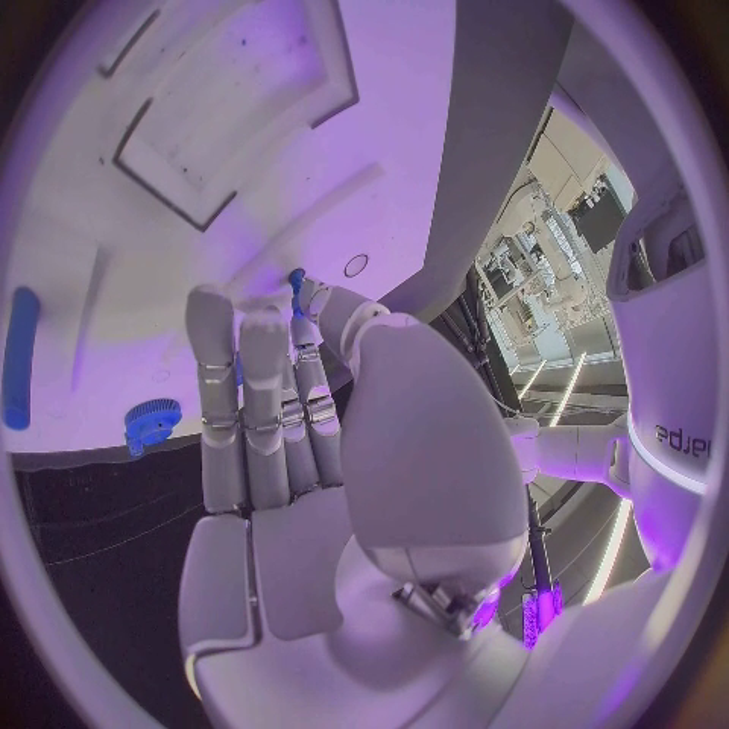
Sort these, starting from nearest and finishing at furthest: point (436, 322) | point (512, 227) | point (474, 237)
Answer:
1. point (474, 237)
2. point (436, 322)
3. point (512, 227)

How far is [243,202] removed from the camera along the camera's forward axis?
73 mm

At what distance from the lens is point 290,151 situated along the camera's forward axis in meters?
0.066

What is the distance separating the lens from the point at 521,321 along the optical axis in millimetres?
2693

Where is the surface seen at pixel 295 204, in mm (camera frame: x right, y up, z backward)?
(-31, 65, -89)

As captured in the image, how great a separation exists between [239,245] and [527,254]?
3.658 metres

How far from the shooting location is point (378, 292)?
0.781 ft

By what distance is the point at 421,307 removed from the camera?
426mm

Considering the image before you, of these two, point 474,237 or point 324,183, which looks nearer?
point 324,183

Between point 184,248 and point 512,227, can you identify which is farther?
point 512,227

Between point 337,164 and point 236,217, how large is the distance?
0.175 feet

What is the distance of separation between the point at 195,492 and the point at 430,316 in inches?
37.91

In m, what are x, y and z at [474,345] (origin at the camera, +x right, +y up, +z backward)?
(0.407, 0.051, -0.641)

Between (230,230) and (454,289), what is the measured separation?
1.708 ft

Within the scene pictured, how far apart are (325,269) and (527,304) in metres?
3.872

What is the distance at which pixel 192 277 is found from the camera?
0.085 meters

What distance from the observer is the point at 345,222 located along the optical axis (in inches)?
4.72

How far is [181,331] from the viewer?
106 millimetres

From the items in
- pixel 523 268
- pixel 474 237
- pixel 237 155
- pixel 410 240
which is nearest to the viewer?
pixel 237 155

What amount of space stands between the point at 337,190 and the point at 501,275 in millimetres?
3708

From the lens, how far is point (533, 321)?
2.641 m

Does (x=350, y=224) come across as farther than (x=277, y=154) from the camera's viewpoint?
Yes

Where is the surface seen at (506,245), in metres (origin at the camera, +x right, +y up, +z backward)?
(2.404, 1.530, -2.567)
